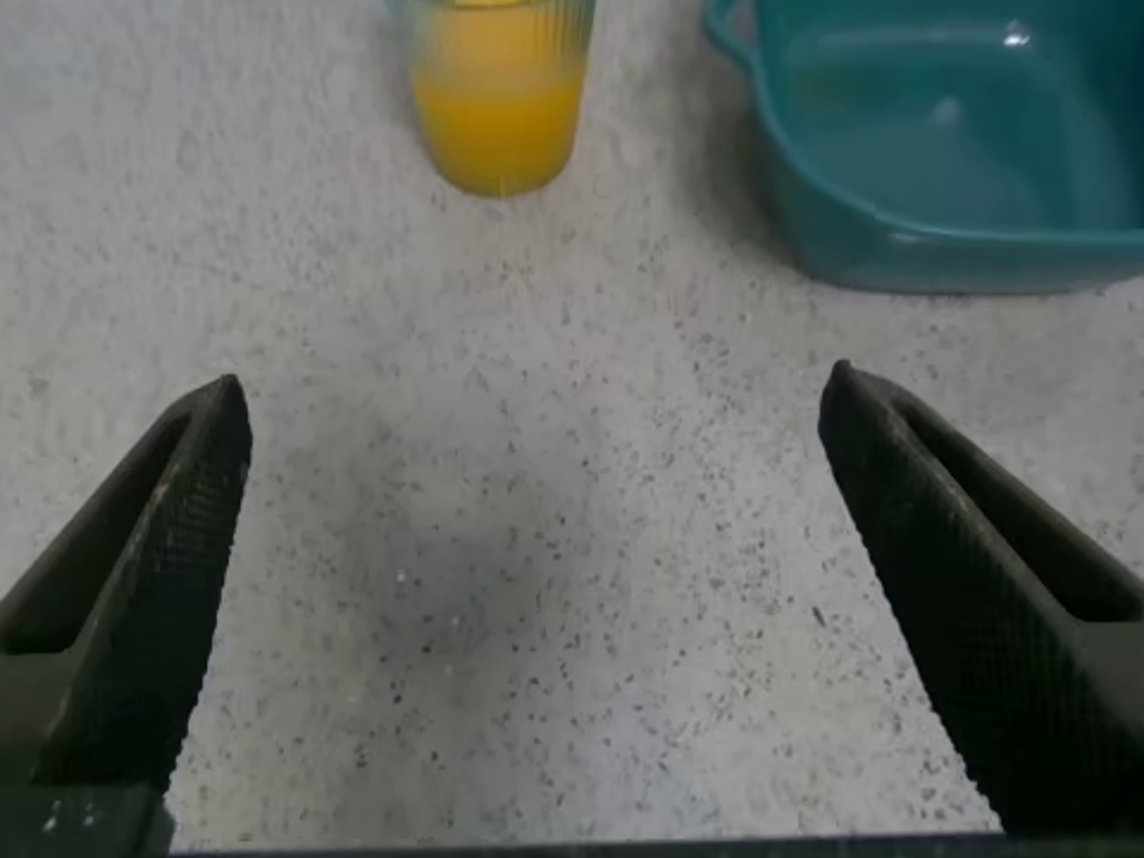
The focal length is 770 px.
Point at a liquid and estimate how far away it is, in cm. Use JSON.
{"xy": [496, 72], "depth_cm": 29.4}
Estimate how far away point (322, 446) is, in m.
0.319
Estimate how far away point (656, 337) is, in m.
0.331
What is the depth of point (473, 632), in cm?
28.5
